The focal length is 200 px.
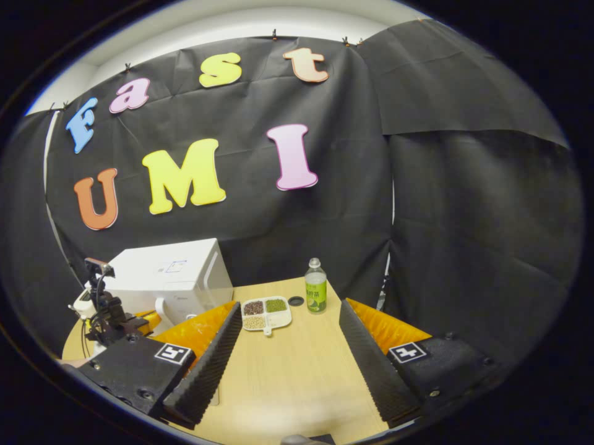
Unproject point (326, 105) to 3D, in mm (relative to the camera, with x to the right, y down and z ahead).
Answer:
(135, -571, 718)

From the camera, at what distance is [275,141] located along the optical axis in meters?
0.73

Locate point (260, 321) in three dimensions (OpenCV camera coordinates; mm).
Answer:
(-105, 331, 516)

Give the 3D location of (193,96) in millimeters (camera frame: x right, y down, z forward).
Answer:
(-435, -628, 609)

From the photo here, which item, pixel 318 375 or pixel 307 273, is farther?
pixel 307 273

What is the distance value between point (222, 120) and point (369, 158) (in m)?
0.66

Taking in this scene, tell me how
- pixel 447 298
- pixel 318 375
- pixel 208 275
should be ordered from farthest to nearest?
pixel 447 298 > pixel 208 275 > pixel 318 375

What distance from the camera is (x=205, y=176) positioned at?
723 millimetres

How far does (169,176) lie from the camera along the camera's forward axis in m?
0.69

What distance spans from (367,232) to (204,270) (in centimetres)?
73.3

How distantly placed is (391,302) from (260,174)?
1053mm

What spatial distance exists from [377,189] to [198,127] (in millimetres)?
840

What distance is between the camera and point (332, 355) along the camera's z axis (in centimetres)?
37.3

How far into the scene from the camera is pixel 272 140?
734 mm

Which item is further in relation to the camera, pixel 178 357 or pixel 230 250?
pixel 230 250

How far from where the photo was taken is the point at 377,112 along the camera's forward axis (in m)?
0.75

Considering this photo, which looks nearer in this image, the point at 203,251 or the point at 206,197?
the point at 203,251

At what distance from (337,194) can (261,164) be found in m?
0.35

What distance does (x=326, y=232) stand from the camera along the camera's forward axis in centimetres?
86.3

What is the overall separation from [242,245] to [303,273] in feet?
1.04

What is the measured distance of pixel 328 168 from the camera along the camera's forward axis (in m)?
0.80

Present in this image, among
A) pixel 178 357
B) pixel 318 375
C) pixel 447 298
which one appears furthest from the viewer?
pixel 447 298

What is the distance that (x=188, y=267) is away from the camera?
1.425 feet
